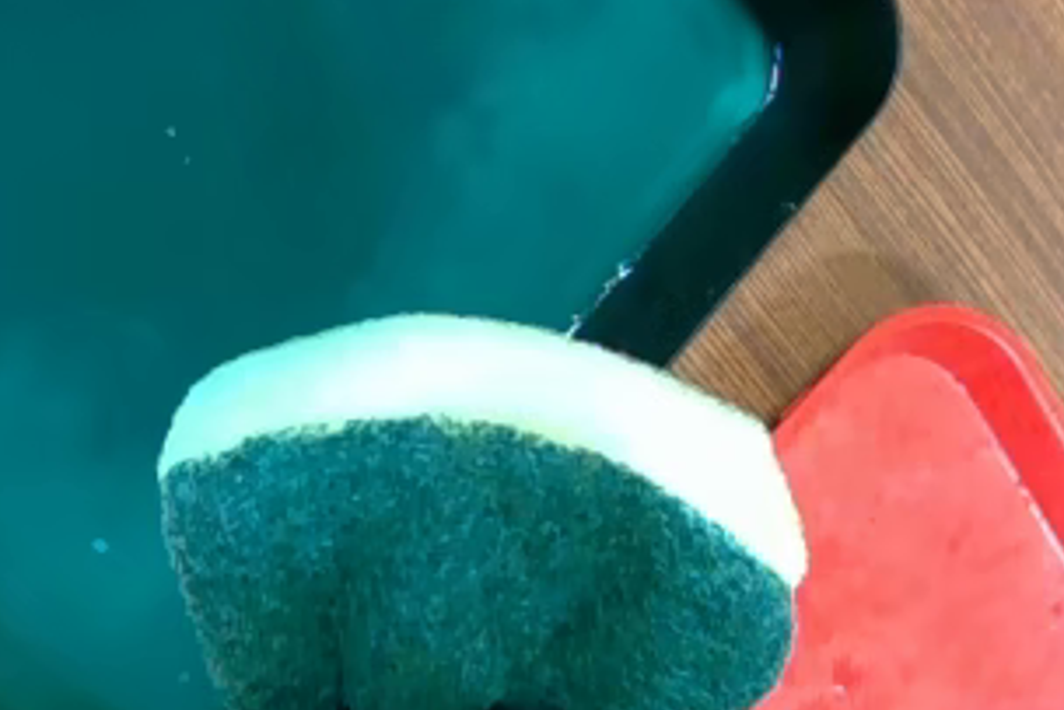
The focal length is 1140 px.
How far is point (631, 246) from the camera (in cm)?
28.9
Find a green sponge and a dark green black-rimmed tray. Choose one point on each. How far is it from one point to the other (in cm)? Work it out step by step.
Green sponge: pixel (484, 526), depth ~ 7.8 cm
Dark green black-rimmed tray: pixel (173, 47), depth ~ 24.5 cm
Gap in the image plane ~ 10.0 cm
Depth gap = 24.5 - 7.8 = 16.7 cm
Distance = sqrt(gap in the image plane**2 + depth gap**2) = sqrt(10.0**2 + 16.7**2) = 19.5 cm
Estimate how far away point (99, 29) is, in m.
0.24
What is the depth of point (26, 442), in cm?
23.8
